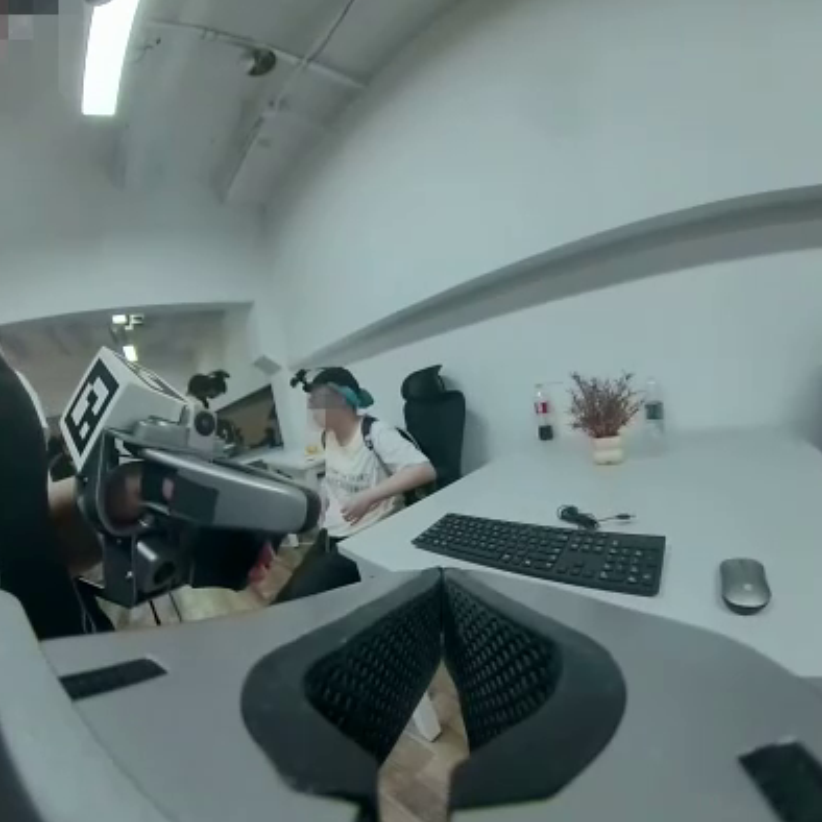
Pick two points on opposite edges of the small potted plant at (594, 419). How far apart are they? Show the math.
Real size ~ 17.2 cm
Edge pixels: (572, 419), (633, 419)
Size in pixels = 633 - 572 = 61 px
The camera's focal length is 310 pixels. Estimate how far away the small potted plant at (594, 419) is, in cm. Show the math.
Depth = focal length * real size / size in pixels = 310 * 17.2 / 61 = 87.4 cm
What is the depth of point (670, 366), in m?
0.972
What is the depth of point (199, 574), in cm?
16.2
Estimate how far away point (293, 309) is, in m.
2.254
